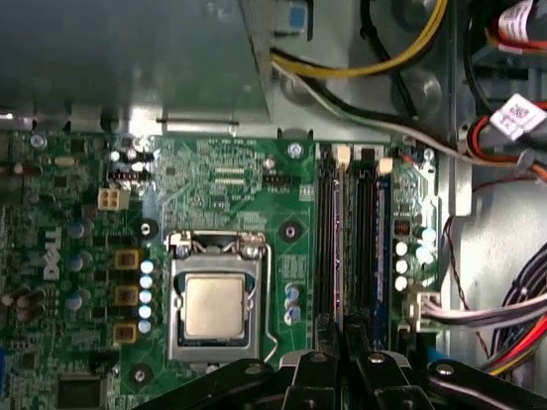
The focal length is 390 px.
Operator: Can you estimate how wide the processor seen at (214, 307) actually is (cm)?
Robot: about 3.0 centimeters
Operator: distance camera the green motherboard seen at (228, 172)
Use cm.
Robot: about 20.9 centimeters
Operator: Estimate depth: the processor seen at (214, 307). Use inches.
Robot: about 7.8 inches
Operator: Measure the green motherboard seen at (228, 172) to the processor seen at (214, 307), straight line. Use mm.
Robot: about 69 millimeters
